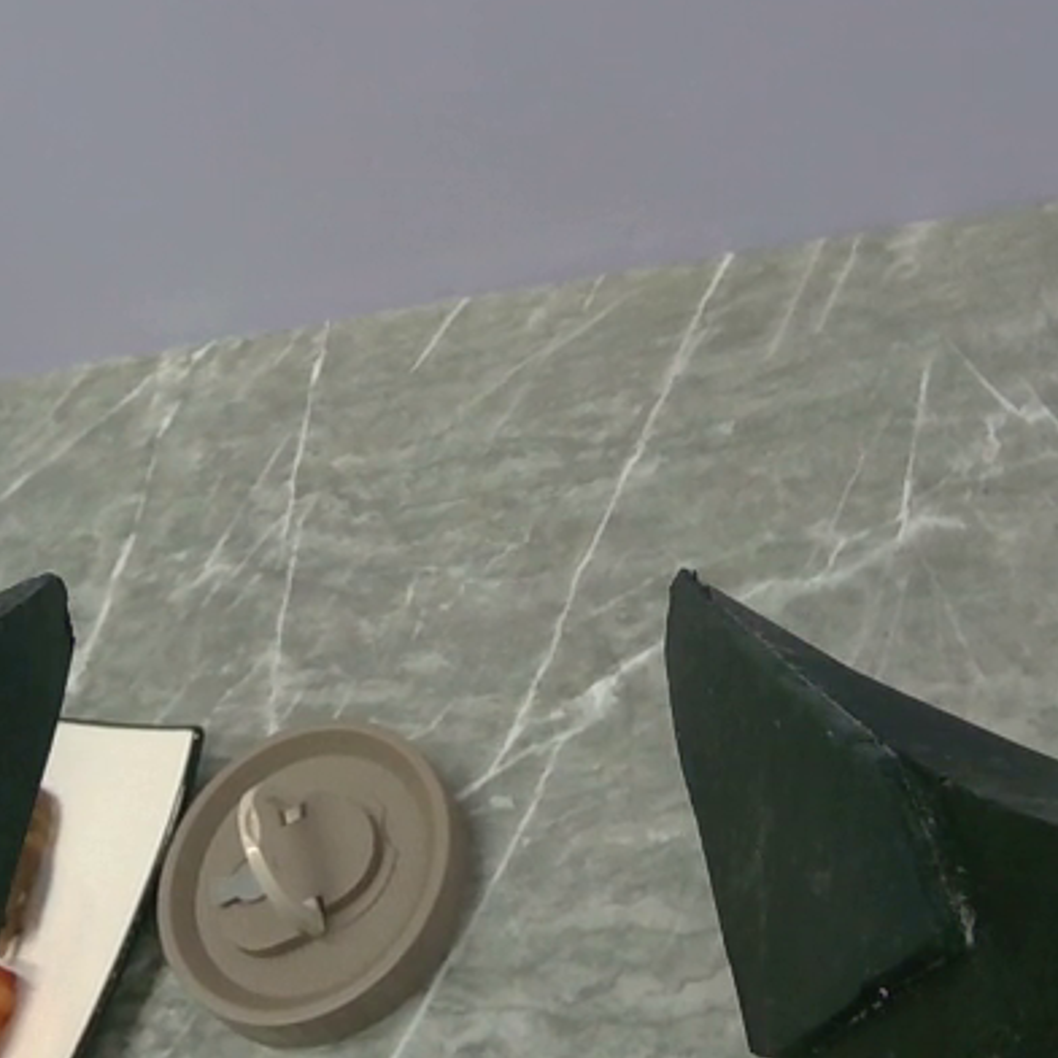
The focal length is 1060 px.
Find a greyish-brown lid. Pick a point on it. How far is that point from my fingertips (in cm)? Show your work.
Where the fingertips would meet: pixel (360, 606), depth ≈ 14.9 cm
Greyish-brown lid: pixel (314, 873), depth ≈ 37.7 cm
Ahead = object depth - fingertip depth = 37.7 - 14.9 = 22.8 cm
Right of the fingertips ≈ -2.4 cm
Down from the fingertips ≈ 12.3 cm
Distance = sqrt(ahead^2 + right^2 + down^2) = sqrt(22.8^2 + (-2.4)^2 + 12.3^2) = 26.0 cm
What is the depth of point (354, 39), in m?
0.53
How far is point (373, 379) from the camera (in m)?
0.60
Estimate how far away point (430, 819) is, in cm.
37.6
